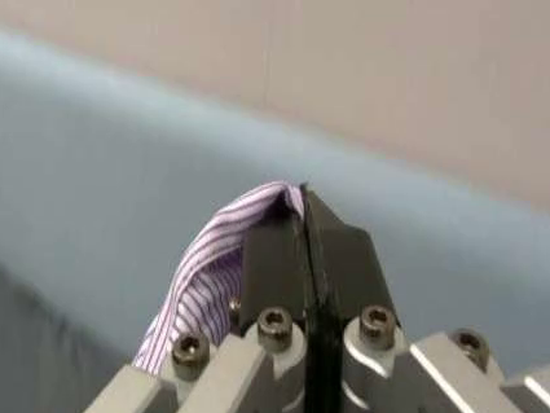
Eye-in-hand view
Prompt: Which is the more distant of point 181,174 and point 435,210? Reply in plain English.
Response: I'd go with point 181,174.

Prompt: From where the camera is, is point 1,273 the more distant one compared to point 298,67?
Response: Yes.

Prompt: How far off is point 42,277 from whoever took this picture? Reply in plain English.
Response: I'd estimate 34.9 inches.

Prompt: how far away is point 491,175 from the camera in this shot
Reply in plain English.
Response: Roughly 21.6 inches.

Prompt: What's the straight distance from point 298,67 over to point 435,210? Reply in plain English.
Response: My estimate is 9.8 inches.

Prompt: Need depth of point 322,62 from the camera. Reply in plain English.
Response: 24.2 inches, roughly.

